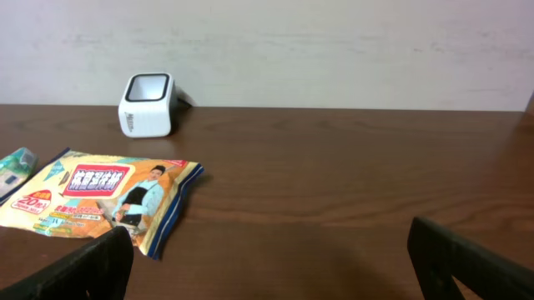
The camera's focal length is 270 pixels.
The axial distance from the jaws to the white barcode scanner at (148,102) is 0.387 m.
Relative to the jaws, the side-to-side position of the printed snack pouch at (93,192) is 0.197 m to the left.
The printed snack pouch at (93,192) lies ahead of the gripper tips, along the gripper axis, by 0.186 m.
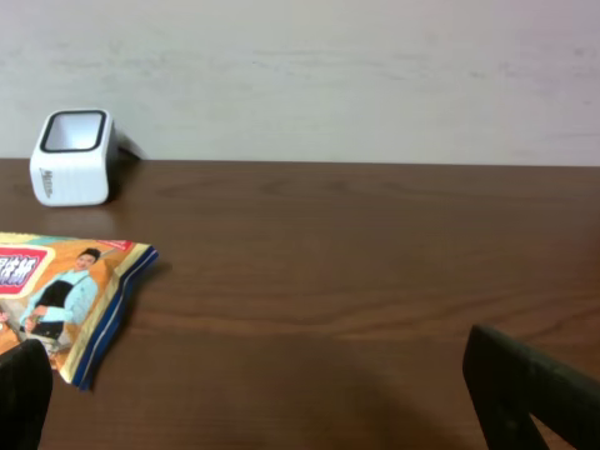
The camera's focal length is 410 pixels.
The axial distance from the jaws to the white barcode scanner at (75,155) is 0.386 m.
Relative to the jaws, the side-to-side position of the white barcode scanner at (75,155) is 0.204 m to the left.
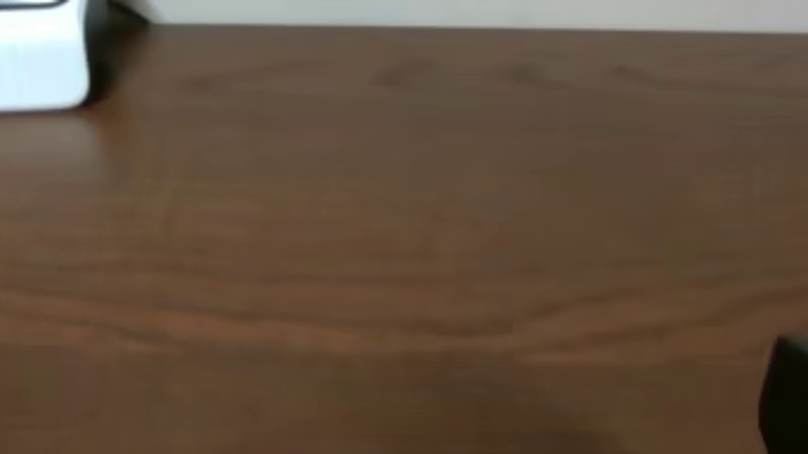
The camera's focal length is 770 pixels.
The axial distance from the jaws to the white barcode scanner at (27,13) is 0.386 m.
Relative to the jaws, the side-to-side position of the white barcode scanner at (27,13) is 0.204 m to the left.
